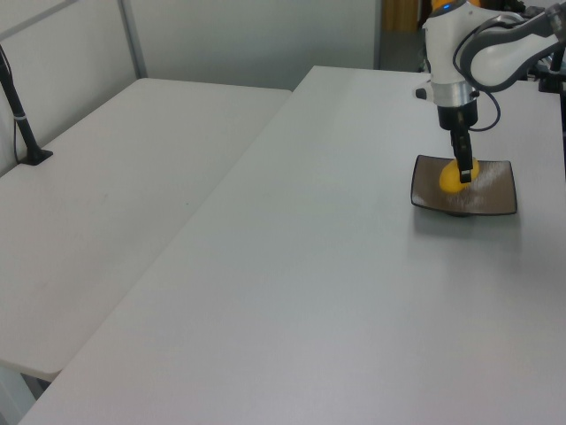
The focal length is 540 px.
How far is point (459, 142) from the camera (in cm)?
108.3
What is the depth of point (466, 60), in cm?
91.1
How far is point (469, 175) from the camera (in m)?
1.121
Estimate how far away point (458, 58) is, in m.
0.990
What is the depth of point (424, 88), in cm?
108.3
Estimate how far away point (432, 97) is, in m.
1.072
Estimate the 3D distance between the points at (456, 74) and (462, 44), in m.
0.056
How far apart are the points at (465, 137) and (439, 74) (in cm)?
14.1
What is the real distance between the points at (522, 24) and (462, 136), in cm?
23.1
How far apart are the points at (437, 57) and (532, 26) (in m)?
0.190
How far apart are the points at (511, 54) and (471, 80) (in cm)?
7.5
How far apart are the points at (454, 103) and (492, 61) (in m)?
0.163
